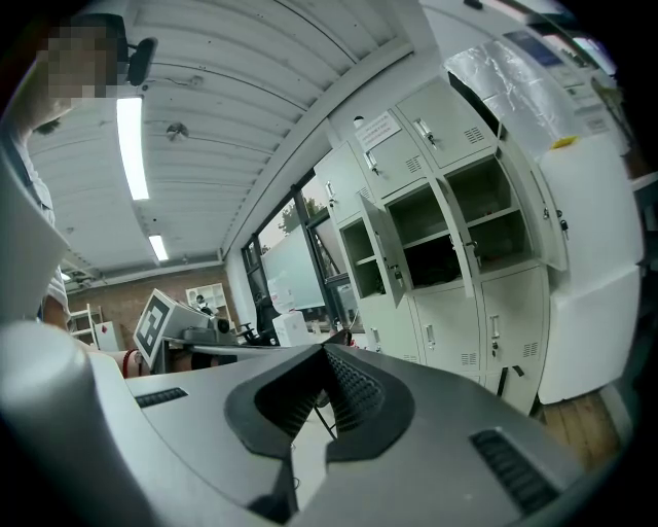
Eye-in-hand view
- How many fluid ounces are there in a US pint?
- 16 fluid ounces
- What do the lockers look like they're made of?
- Painted metal
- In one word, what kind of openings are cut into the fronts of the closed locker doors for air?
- Slots
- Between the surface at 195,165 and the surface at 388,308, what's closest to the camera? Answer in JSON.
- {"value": "surface at 388,308"}
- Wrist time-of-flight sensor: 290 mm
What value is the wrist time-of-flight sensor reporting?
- 290 mm
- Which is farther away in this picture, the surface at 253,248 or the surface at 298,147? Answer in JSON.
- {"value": "surface at 253,248"}
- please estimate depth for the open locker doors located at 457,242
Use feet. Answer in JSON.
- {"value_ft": 1.1}
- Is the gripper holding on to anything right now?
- No, the gripper doesn't appear to be holding anything.
